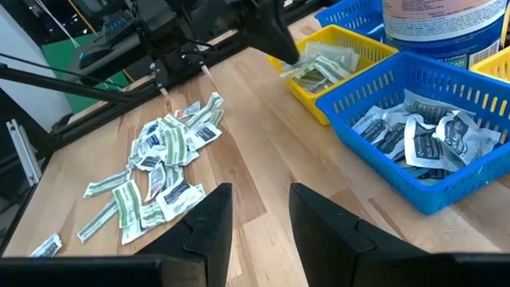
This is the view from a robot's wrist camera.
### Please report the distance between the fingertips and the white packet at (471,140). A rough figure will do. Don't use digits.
Twenty-two centimetres

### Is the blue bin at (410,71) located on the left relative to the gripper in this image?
No

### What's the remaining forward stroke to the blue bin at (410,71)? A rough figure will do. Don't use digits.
Twenty-one centimetres

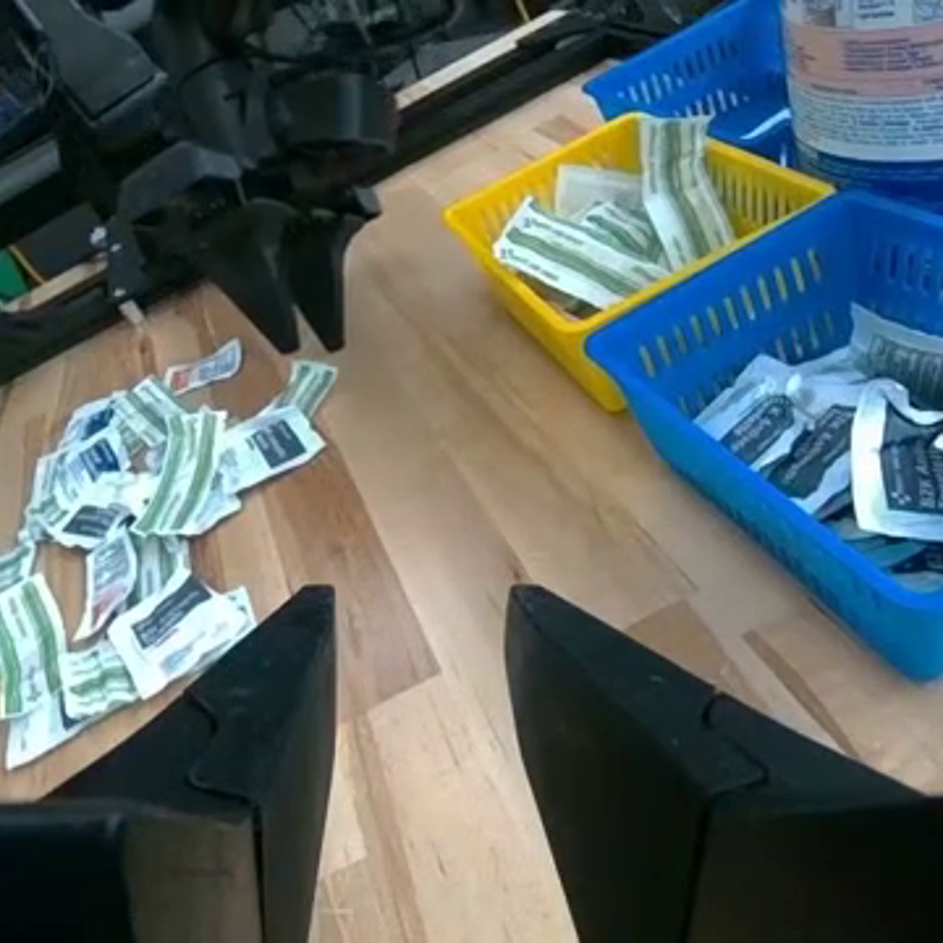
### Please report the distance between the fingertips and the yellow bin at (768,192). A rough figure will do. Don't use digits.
Thirty-one centimetres

